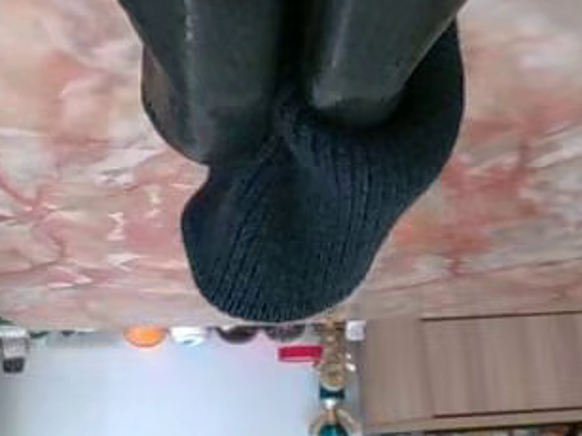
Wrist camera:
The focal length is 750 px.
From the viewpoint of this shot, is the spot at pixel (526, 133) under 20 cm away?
Nope.
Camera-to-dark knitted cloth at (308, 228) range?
Roughly 8.6 cm.
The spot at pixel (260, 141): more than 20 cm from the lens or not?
Nope.
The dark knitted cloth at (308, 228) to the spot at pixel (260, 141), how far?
Roughly 1.1 cm.
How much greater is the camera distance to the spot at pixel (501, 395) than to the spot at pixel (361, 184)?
Roughly 109.7 cm.
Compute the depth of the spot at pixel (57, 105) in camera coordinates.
Roughly 31.0 cm.
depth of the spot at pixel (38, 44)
Roughly 26.2 cm.
